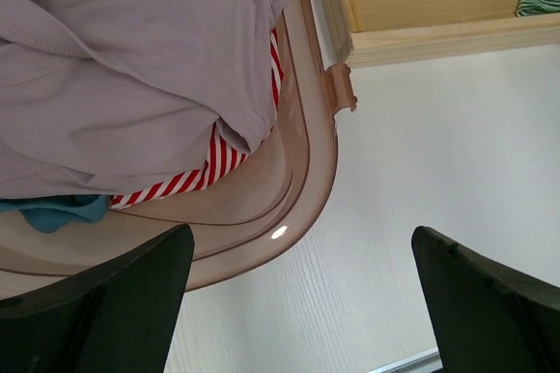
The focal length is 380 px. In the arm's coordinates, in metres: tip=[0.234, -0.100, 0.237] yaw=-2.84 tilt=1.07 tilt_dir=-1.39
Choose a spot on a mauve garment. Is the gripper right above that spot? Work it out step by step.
Mauve garment: at (126, 63)
Going straight down, the gripper lands at: (267, 243)
Error right in the picture ≈ -0.102 m
Error up in the picture ≈ 0.117 m
Picture right, in the arm's axes = (cos(yaw), sin(yaw)) = (cos(-2.84), sin(-2.84)) = (-0.955, -0.297)
Picture up, in the arm's axes = (-sin(yaw), cos(yaw)) = (0.297, -0.955)
Move = error right * picture right + error up * picture up = -0.102 * (-0.955, -0.297) + 0.117 * (0.297, -0.955) = (0.132, -0.081) m
New position = tip + move = (0.234, -0.100) + (0.132, -0.081) = (0.366, -0.181) m
Length of the move = sqrt(0.132^2 + (-0.081)^2) = 0.155 m
Lined up (within 0.02 m)? 0.155 >= 0.02, so no
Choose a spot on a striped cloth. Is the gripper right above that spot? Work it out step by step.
Striped cloth: at (224, 157)
Going straight down, the gripper lands at: (267, 243)
Error right in the picture ≈ -0.034 m
Error up in the picture ≈ 0.076 m
Picture right, in the arm's axes = (cos(yaw), sin(yaw)) = (cos(-2.84), sin(-2.84)) = (-0.955, -0.297)
Picture up, in the arm's axes = (-sin(yaw), cos(yaw)) = (0.297, -0.955)
Move = error right * picture right + error up * picture up = -0.034 * (-0.955, -0.297) + 0.076 * (0.297, -0.955) = (0.055, -0.062) m
New position = tip + move = (0.234, -0.100) + (0.055, -0.062) = (0.289, -0.162) m
Length of the move = sqrt(0.055^2 + (-0.062)^2) = 0.083 m
Lined up (within 0.02 m)? 0.083 >= 0.02, so no
